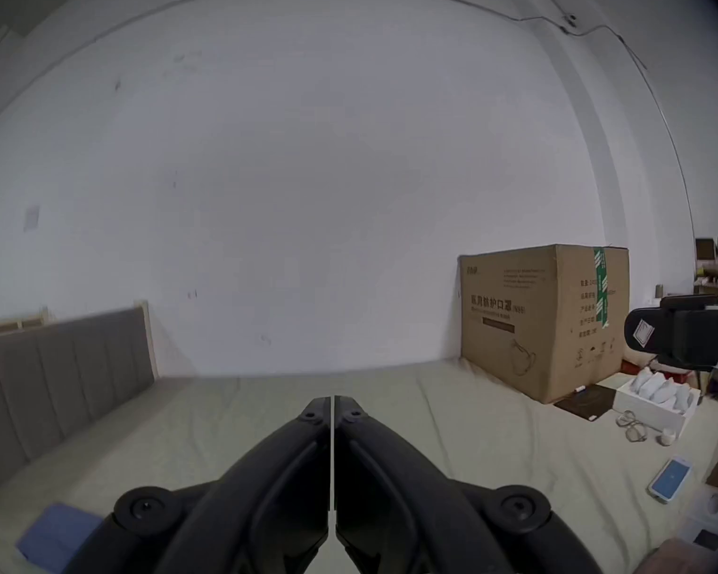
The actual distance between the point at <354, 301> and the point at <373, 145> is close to 75.4 cm.
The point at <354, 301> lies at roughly 118.6 cm from the camera.
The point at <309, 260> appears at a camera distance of 114.8 cm.
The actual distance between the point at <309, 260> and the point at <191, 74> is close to 132.5 cm.
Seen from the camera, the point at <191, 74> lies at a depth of 100.0 cm.
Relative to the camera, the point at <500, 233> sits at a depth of 129.8 cm.
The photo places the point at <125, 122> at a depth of 93.7 cm.
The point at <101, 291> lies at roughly 95.6 cm from the camera.
